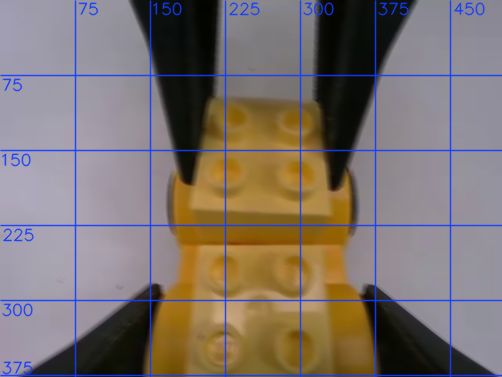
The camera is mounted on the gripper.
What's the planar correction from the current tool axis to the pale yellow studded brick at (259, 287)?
0.0 centimeters left, then 1.9 centimeters up.
